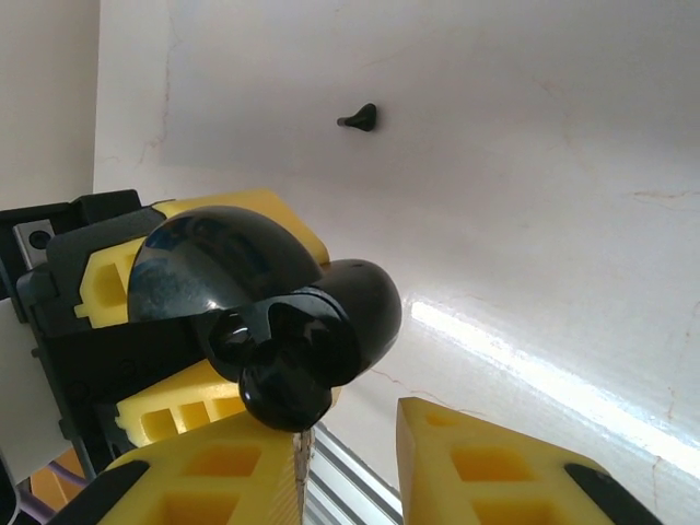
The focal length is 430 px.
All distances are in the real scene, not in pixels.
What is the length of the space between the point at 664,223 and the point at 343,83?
195 mm

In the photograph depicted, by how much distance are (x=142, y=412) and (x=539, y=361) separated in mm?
178

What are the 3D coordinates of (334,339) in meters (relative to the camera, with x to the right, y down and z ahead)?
(-0.002, 0.014, 0.074)

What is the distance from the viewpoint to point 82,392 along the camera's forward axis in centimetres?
12.7

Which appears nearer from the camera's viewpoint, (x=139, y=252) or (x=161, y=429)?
(x=139, y=252)

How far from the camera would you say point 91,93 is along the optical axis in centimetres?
61.3

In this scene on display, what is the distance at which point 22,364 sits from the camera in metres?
0.130

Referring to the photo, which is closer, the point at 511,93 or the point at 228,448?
the point at 228,448

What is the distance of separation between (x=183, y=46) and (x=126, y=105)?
0.146 meters

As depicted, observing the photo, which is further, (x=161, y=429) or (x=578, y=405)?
(x=578, y=405)

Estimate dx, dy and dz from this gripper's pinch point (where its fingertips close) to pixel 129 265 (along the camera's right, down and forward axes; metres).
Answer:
(-0.055, -0.033, 0.011)

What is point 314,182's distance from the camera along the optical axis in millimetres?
304

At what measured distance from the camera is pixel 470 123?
8.75 inches

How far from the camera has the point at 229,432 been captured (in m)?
0.073

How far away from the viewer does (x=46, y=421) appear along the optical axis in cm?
13.3

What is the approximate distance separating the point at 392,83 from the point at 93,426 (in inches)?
8.81

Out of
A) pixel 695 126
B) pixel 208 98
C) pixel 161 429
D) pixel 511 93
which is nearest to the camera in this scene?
pixel 161 429

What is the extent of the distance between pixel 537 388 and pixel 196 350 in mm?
162

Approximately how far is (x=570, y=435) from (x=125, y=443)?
191 mm

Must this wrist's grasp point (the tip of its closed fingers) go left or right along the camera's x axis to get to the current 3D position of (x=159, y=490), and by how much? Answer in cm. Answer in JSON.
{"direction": "left", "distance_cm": 2.7}

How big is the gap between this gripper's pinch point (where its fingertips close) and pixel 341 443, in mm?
237

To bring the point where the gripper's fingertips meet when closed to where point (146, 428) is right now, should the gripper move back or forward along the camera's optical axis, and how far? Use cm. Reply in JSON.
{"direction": "forward", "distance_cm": 1.8}

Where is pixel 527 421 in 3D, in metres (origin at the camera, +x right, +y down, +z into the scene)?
(0.092, 0.081, 0.215)

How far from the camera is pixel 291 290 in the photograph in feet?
0.223

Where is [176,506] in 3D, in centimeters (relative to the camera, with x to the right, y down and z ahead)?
(-2.3, 3.4, 5.9)

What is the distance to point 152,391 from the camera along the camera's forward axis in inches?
4.46

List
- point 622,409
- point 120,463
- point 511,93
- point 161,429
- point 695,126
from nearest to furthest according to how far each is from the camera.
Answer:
point 120,463, point 161,429, point 695,126, point 622,409, point 511,93
